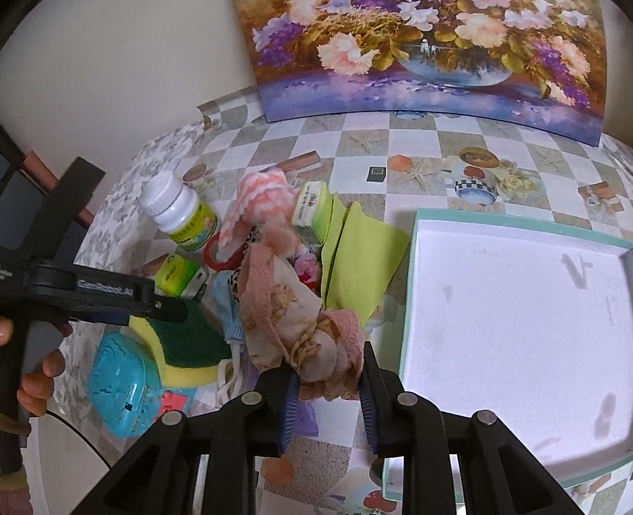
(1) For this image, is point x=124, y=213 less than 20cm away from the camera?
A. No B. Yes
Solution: A
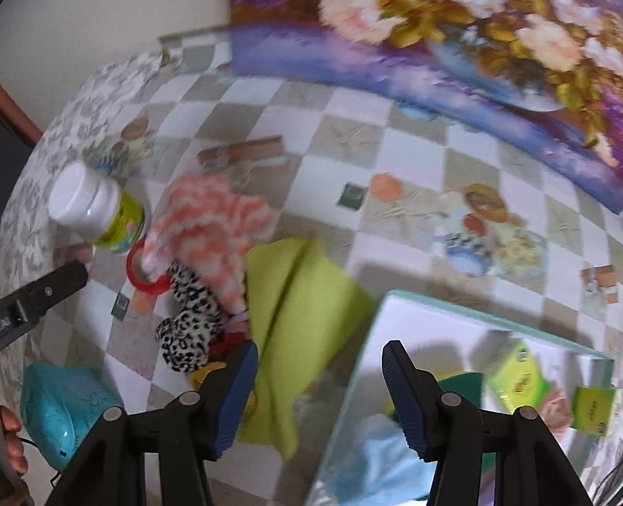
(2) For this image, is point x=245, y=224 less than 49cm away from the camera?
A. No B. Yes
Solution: B
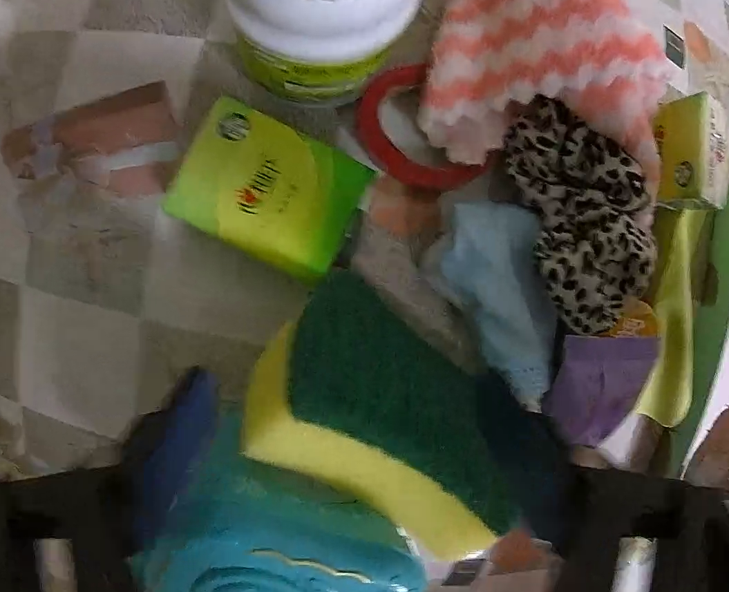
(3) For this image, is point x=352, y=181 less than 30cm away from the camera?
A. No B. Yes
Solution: B
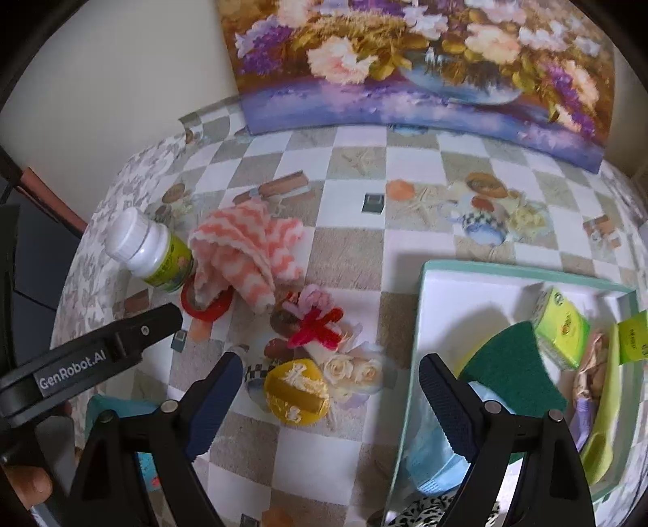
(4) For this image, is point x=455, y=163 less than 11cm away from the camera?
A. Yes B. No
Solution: B
